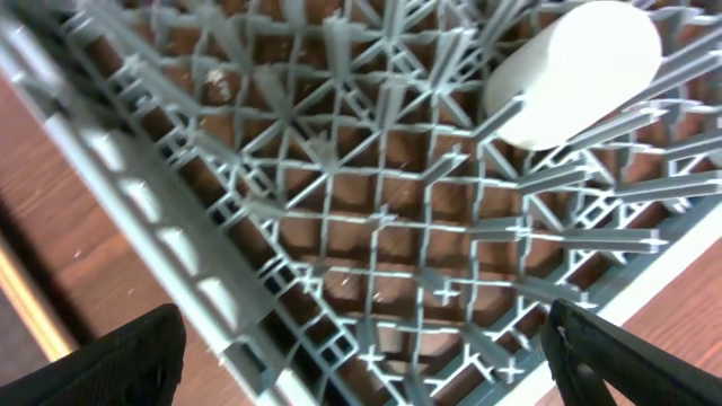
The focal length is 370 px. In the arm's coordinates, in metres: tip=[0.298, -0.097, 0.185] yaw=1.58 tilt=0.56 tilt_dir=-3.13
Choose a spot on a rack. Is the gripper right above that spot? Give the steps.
Rack: at (372, 214)
Going straight down, the gripper lands at: (359, 279)
Error right in the picture ~ 0.010 m
Error up in the picture ~ 0.049 m
Picture right, in the arm's axes = (cos(yaw), sin(yaw)) = (cos(1.58), sin(1.58)) = (-0.009, 1.000)
Picture up, in the arm's axes = (-sin(yaw), cos(yaw)) = (-1.000, -0.009)
Move = error right * picture right + error up * picture up = 0.010 * (-0.009, 1.000) + 0.049 * (-1.000, -0.009) = (-0.049, 0.010) m
Target = tip + move = (0.298, -0.097) + (-0.049, 0.010) = (0.249, -0.087) m
Length of the move = sqrt((-0.049)**2 + 0.010**2) = 0.050 m
Lined up (within 0.02 m)? 0.050 >= 0.02, so no
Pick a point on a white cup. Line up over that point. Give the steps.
White cup: at (575, 72)
Going straight down, the gripper lands at: (359, 279)
Error right in the picture ~ 0.114 m
Error up in the picture ~ 0.115 m
Picture right, in the arm's axes = (cos(yaw), sin(yaw)) = (cos(1.58), sin(1.58)) = (-0.009, 1.000)
Picture up, in the arm's axes = (-sin(yaw), cos(yaw)) = (-1.000, -0.009)
Move = error right * picture right + error up * picture up = 0.114 * (-0.009, 1.000) + 0.115 * (-1.000, -0.009) = (-0.116, 0.113) m
Target = tip + move = (0.298, -0.097) + (-0.116, 0.113) = (0.182, 0.016) m
Length of the move = sqrt((-0.116)**2 + 0.113**2) = 0.162 m
Lined up already (within 0.02 m)? 0.162 >= 0.02, so no
